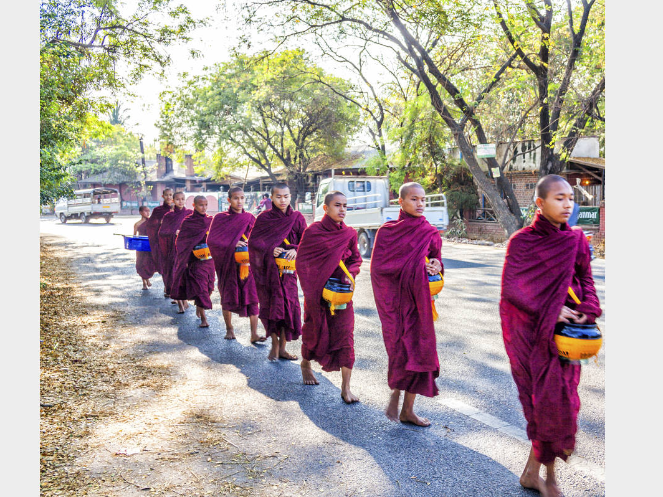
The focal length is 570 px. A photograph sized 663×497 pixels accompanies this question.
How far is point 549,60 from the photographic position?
56.4 ft

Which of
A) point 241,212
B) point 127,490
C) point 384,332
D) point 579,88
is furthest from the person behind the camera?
point 579,88

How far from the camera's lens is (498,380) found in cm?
551

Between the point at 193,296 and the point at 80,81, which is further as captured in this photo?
the point at 80,81

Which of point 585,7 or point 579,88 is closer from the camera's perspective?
point 585,7

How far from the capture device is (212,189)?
175 ft

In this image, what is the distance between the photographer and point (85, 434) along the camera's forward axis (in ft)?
14.1

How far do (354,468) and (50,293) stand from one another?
9063 millimetres

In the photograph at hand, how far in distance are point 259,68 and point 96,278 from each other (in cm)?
1701

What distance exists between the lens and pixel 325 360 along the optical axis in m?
5.02

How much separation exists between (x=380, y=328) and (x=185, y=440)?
14.0 ft

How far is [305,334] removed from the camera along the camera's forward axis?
5196mm

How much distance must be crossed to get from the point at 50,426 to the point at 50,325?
4.11 metres

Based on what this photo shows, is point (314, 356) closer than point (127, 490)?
No

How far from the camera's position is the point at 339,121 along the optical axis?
97.7ft

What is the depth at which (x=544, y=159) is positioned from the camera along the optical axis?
634 inches

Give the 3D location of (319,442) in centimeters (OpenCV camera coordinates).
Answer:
(-8, 139, 411)

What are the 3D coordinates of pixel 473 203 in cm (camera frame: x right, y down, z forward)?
(603, -192, 2445)

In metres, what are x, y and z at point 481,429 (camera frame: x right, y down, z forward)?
(1.13, 1.36, 4.32)

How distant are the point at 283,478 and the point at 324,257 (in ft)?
6.67

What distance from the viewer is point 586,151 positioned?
23.4m

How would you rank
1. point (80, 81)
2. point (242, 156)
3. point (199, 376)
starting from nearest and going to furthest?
point (199, 376) → point (80, 81) → point (242, 156)

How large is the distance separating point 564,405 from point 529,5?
1321cm
